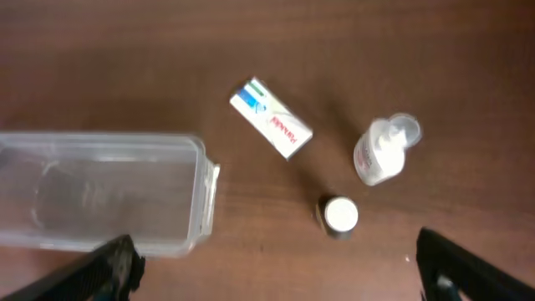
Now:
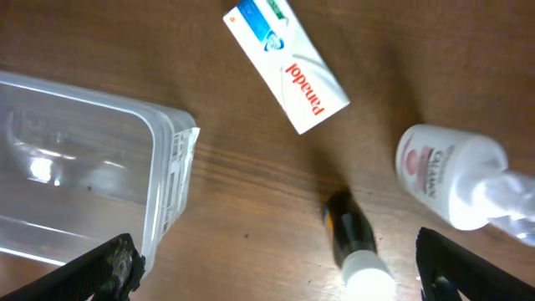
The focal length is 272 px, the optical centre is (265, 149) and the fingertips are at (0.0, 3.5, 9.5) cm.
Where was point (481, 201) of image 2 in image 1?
[394, 135]
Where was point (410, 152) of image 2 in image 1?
[357, 153]
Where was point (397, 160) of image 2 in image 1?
[355, 165]
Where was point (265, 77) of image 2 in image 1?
[258, 128]
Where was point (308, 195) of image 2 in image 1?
[302, 205]
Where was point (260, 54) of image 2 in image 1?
[253, 116]
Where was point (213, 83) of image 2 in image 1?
[226, 141]
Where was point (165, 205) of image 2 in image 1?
[201, 209]
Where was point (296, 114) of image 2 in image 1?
[280, 146]
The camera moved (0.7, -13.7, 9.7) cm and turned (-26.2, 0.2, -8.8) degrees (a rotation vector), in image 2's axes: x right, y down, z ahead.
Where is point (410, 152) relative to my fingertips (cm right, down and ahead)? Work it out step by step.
Match in image 1: (357, 153)
Lens distortion: small
With the camera's turn undone = (357, 153) rotated by (26.2, -0.2, 8.8) degrees = (373, 37)
Shift in y = 37 - 152 = -115 px
Pixels from centre = 37 - 149 = -112 px
Depth = (focal length × move down - pixels from centre × move ahead) / shift = (272 × (-13.7) - (-112) × 9.7) / (-115) = (-3726.4 - (-1086.4)) / (-115) = -2640 / (-115) = 23.0 cm
Right of the camera = (x - centre x) × depth / focal length = (410 - 265) × 23.0 / 272 = 12.3 cm
Down from the camera = (y - centre y) × depth / focal length = (152 - 149) × 23.0 / 272 = 0.3 cm
From the fingertips = (right, down, depth) - fingertips = (12.3, 0.3, 23.0) - (0.0, 3.5, 9.5) = (12.3, -3.2, 13.5) cm
Would the fingertips close on that exact spot? no
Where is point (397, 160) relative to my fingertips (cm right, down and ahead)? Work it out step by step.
Match in image 1: (355, 165)
Lens distortion: small
With the camera's turn undone = (355, 165) rotated by (26.2, -0.2, 8.8) degrees = (367, 50)
Shift in y = 50 - 160 = -110 px
Pixels from centre = 50 - 149 = -99 px
Depth = (focal length × move down - pixels from centre × move ahead) / shift = (272 × (-13.7) - (-99) × 9.7) / (-110) = (-3726.4 - (-960.3)) / (-110) = -2766.1 / (-110) = 25.1 cm
Right of the camera = (x - centre x) × depth / focal length = (397 - 265) × 25.1 / 272 = 12.2 cm
Down from the camera = (y - centre y) × depth / focal length = (160 - 149) × 25.1 / 272 = 1.0 cm
From the fingertips = (right, down, depth) - fingertips = (12.2, 1.0, 25.1) - (0.0, 3.5, 9.5) = (12.2, -2.5, 15.6) cm
Would the fingertips close on that exact spot? no
